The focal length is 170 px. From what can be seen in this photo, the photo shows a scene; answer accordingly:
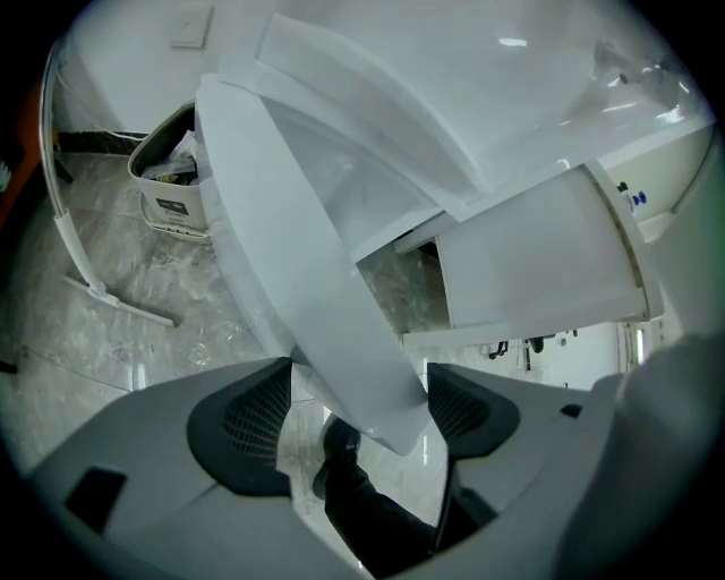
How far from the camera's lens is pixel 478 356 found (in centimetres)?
112.5

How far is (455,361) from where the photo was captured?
0.886 meters

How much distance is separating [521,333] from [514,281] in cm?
14.5

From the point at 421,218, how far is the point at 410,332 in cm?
53.9

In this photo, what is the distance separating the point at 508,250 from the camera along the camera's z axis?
41.7 cm

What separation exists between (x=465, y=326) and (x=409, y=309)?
0.883ft

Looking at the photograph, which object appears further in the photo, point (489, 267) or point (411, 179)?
point (489, 267)

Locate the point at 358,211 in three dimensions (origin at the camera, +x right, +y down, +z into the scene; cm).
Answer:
(-1.3, -17.0, 36.6)

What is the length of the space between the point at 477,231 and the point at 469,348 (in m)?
0.887

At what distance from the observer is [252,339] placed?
0.356 m

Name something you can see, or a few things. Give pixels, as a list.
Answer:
- cabinet door (306, 261)

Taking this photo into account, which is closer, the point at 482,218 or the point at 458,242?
the point at 482,218

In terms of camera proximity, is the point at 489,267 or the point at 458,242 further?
the point at 458,242

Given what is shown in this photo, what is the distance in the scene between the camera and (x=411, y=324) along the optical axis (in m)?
0.718

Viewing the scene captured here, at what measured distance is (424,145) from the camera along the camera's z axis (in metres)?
0.112

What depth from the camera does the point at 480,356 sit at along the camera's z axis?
1.158 meters

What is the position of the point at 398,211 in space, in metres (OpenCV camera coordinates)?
(0.057, -0.129, 0.276)

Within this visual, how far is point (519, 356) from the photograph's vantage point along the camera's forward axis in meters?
2.472
